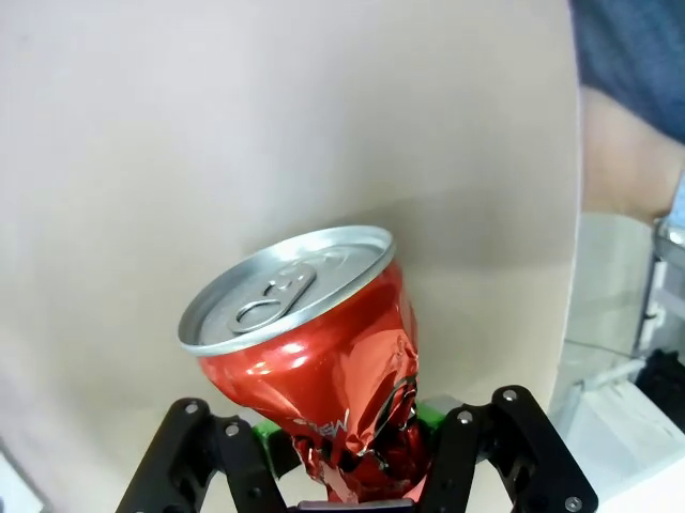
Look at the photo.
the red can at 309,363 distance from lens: 8.8 cm
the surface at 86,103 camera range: 10.9 cm
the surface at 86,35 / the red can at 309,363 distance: 13.6 cm
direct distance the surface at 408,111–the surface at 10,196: 16.0 cm
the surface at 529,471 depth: 8.3 cm
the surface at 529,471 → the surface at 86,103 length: 18.1 cm
